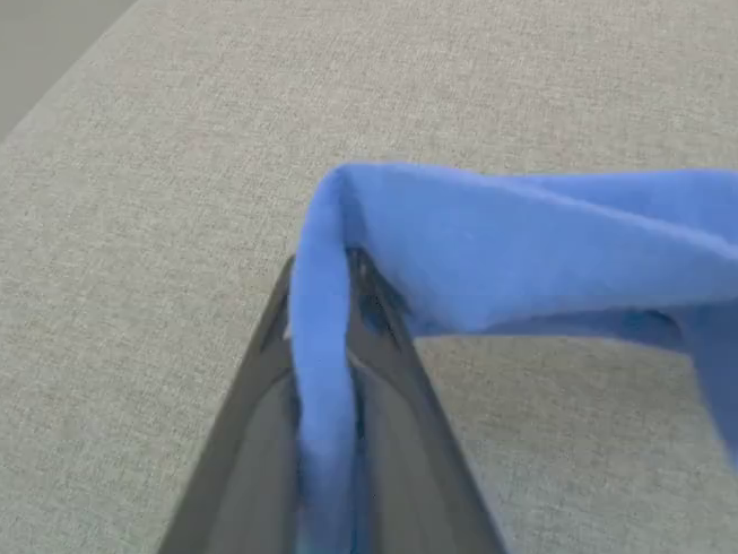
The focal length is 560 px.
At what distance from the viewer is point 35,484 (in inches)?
7.61

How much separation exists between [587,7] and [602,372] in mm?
206

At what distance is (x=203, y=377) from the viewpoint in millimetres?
206

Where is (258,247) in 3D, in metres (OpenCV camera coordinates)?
(-0.047, -0.013, 0.229)

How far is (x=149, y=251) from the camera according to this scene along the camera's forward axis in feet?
0.76

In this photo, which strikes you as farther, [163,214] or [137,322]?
[163,214]

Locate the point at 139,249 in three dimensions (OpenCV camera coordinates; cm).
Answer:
(-10.0, -1.2, 23.2)

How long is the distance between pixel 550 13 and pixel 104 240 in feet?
0.84

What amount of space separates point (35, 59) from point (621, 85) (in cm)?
93.5

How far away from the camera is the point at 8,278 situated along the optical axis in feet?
0.77

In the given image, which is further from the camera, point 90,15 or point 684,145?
point 90,15

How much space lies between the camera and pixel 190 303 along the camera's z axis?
0.22 meters

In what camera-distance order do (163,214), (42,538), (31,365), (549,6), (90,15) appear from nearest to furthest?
(42,538) → (31,365) → (163,214) → (549,6) → (90,15)

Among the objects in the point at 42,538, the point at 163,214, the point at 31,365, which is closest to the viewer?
the point at 42,538

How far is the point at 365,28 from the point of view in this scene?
0.969ft

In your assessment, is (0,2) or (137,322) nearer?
(137,322)

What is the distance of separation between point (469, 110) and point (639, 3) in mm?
126

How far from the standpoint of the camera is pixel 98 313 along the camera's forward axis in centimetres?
22.0

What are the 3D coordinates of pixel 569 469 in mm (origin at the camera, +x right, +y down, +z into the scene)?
(64, 61, 189)

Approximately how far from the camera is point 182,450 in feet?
0.64

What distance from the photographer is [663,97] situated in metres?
0.26

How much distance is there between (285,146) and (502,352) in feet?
0.44

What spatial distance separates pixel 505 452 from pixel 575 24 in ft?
0.73
